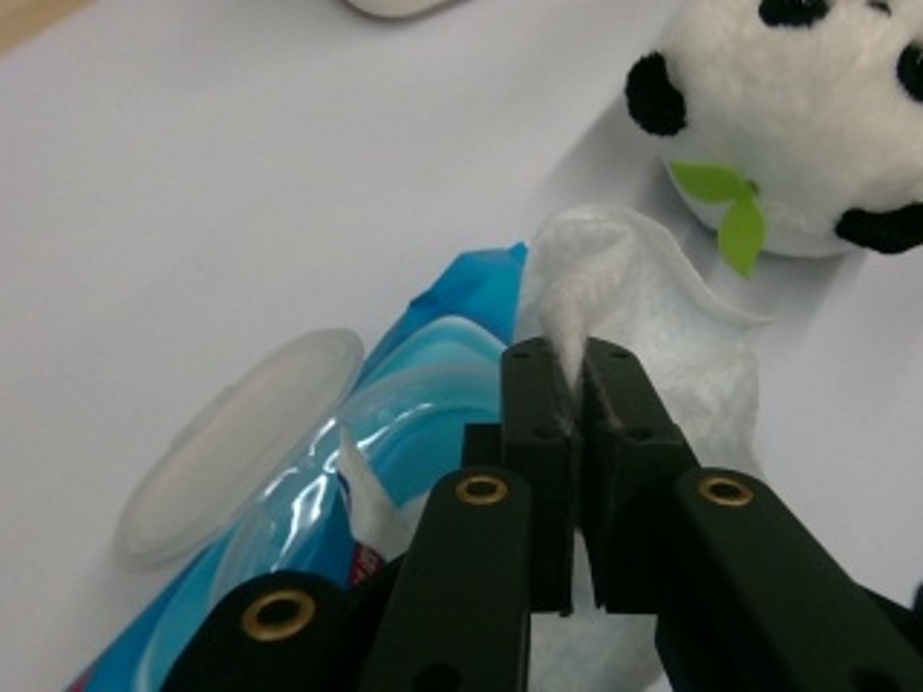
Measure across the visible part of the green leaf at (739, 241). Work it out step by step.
Real size ~ 2.6 cm
Endpoints: (730, 264), (755, 202)
Size in the image = sqrt((755 - 730)**2 + (264 - 202)**2) = 67 px
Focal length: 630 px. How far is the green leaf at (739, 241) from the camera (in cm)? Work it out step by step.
Distance from the camera = focal length * real size / size in the image = 630 * 2.6 / 67 = 24.4 cm
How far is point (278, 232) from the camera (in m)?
0.282
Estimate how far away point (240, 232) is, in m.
0.280
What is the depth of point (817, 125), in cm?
22.4
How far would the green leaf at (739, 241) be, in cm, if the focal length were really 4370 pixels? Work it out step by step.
Distance from the camera = focal length * real size / size in the image = 4370 * 2.6 / 67 = 169.6 cm
